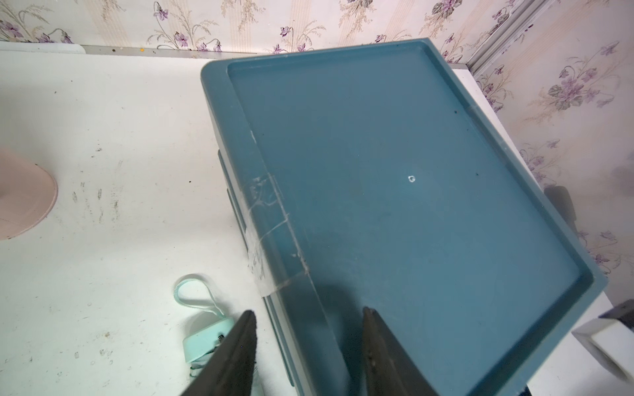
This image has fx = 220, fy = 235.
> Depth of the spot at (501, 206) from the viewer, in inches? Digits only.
6.2
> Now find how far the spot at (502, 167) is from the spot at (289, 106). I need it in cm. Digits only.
17.0
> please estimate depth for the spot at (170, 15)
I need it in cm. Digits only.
38.3
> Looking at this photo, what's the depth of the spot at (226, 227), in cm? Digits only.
31.4
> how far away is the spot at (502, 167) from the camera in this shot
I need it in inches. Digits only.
6.9
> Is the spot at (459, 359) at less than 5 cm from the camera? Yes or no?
no
